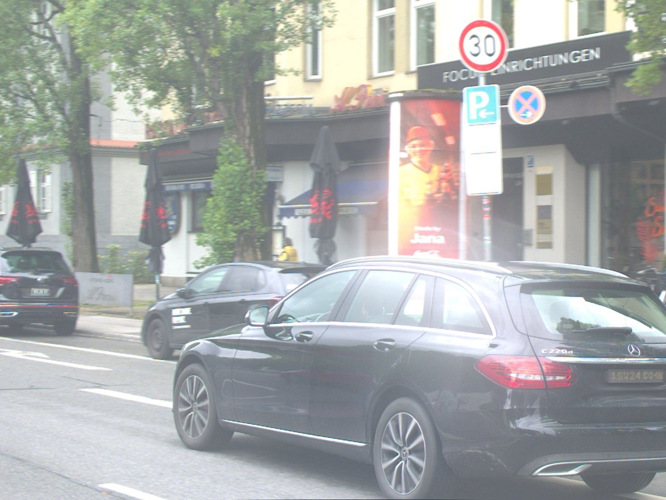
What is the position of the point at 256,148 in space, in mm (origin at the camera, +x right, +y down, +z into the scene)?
(-1565, -2053, 29101)

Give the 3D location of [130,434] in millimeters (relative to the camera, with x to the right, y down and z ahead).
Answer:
(-1658, 1501, 11716)

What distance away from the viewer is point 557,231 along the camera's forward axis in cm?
3039

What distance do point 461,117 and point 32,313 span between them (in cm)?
850

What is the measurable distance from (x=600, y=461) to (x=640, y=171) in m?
24.4

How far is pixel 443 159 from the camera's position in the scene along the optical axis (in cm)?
2408

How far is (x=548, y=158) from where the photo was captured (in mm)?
30774

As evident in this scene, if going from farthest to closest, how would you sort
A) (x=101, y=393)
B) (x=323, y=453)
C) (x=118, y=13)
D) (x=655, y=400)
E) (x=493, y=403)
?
1. (x=118, y=13)
2. (x=101, y=393)
3. (x=323, y=453)
4. (x=493, y=403)
5. (x=655, y=400)

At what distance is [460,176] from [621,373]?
16.9 metres

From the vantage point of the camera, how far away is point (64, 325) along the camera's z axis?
26.0 m

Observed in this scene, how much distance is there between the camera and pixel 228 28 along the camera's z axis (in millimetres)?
28352

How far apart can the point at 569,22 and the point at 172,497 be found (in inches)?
913

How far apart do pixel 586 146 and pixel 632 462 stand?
23.0 meters

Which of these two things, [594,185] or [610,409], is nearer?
[610,409]

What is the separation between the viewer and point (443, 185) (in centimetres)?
2406

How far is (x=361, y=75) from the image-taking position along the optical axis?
3697cm

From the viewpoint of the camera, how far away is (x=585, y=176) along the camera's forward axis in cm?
3005

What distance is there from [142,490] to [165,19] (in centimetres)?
1826

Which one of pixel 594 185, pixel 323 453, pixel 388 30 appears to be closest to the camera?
pixel 323 453

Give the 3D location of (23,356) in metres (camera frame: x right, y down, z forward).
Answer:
(-4.45, 1.52, 20.60)

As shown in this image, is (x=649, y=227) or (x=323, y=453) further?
(x=649, y=227)

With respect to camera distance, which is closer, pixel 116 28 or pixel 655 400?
pixel 655 400

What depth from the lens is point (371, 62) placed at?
121ft
